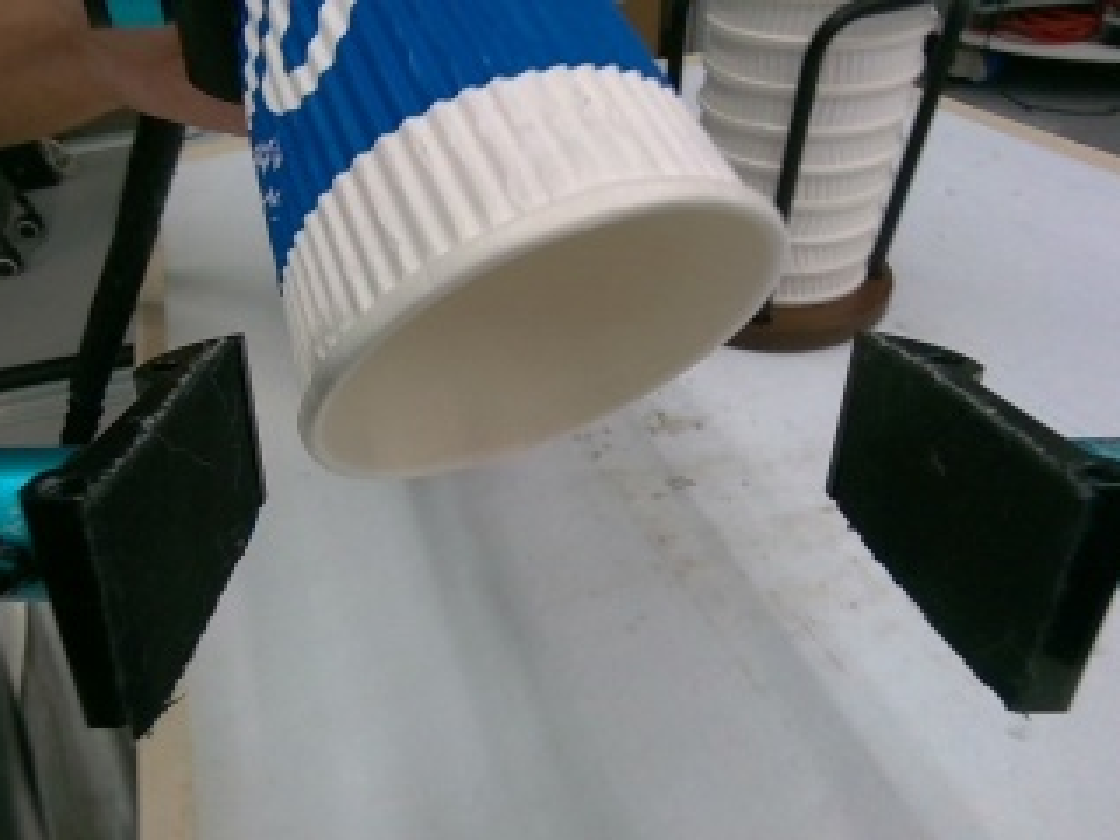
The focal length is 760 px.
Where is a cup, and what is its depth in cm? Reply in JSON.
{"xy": [530, 243], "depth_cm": 7.8}
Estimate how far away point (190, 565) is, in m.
0.086
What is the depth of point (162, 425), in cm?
8.1
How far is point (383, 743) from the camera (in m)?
0.191
